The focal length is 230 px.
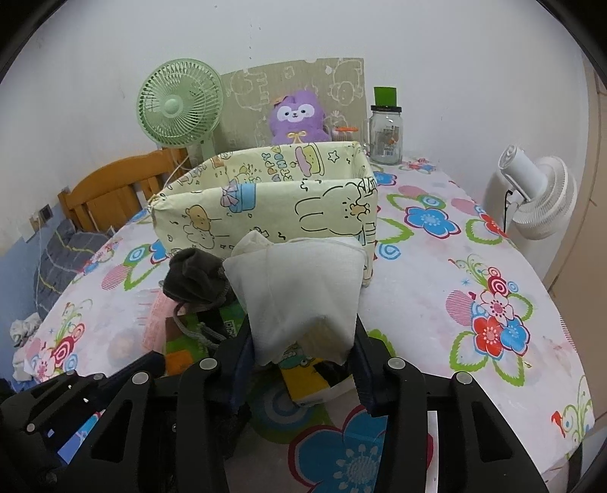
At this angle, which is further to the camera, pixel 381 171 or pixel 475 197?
pixel 475 197

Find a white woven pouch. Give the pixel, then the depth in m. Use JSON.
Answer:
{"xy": [300, 292], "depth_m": 0.096}

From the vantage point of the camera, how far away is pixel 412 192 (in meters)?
0.351

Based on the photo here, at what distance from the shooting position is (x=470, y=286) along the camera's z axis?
18.1cm

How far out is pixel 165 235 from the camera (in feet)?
0.615

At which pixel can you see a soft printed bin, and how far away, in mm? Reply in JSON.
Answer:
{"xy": [273, 212], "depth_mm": 160}

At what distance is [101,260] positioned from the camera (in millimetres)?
301

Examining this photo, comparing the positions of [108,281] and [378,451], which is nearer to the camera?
[378,451]

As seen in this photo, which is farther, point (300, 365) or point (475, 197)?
point (475, 197)

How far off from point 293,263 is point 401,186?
34.7cm

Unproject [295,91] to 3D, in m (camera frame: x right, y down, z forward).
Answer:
(-0.017, -0.449, 0.508)

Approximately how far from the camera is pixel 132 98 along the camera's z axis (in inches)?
19.30

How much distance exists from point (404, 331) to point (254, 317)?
0.390 feet

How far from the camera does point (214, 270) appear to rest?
0.519ft

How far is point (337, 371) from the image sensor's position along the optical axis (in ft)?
0.410

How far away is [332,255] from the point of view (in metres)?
0.107

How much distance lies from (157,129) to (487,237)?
639 millimetres

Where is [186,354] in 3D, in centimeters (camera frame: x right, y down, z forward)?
(-7.3, 6.0, 12.6)

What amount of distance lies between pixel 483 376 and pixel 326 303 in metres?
0.139
